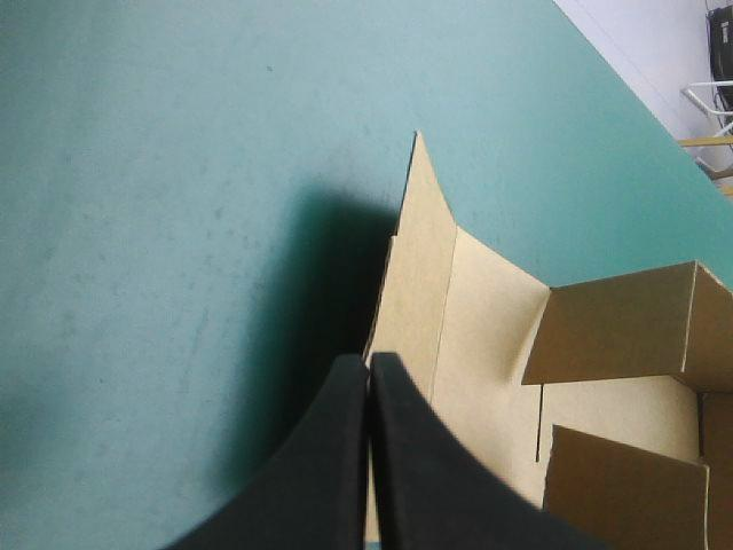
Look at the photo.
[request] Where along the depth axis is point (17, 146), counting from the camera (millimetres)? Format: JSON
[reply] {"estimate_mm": 206}
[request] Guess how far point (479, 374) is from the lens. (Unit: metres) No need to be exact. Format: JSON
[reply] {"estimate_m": 0.33}
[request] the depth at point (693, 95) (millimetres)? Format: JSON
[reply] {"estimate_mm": 3048}
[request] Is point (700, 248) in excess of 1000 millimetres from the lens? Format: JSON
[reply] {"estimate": false}
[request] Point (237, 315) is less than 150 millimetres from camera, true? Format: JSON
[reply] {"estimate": false}
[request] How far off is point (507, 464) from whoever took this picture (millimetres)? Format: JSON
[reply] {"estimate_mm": 328}
